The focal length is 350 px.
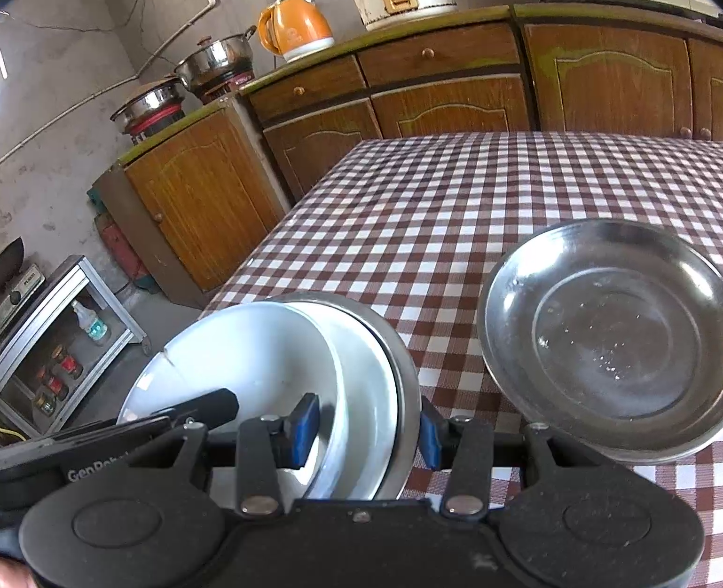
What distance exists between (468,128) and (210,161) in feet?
2.432

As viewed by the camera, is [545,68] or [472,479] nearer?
[472,479]

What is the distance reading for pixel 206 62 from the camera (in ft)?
3.008

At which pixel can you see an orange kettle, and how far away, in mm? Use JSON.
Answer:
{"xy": [296, 24], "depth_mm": 774}

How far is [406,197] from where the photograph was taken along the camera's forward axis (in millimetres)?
444

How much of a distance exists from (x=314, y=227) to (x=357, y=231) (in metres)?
0.067

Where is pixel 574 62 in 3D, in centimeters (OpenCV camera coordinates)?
(42.4, -47.5, 48.7)

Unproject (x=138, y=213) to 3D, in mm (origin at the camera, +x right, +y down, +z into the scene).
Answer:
(-767, -290, 1008)

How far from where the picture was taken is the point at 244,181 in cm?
101.7

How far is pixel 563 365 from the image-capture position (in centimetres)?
20.1

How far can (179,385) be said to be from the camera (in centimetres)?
15.7

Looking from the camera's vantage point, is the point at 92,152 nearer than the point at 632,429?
No

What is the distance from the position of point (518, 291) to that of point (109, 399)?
145.7 centimetres

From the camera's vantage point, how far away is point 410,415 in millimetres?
113

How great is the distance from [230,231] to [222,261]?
0.375 ft

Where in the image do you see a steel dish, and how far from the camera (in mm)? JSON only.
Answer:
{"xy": [402, 365], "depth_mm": 126}

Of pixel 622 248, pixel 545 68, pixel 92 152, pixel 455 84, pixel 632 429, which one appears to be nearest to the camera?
pixel 632 429

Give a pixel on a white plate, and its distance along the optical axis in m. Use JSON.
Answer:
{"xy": [360, 360], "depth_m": 0.128}

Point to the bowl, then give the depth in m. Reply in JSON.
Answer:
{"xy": [247, 360], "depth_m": 0.168}

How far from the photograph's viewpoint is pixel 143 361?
1186 mm

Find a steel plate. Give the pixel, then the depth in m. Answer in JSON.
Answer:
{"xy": [609, 337], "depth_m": 0.199}

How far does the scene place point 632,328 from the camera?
19.4 centimetres
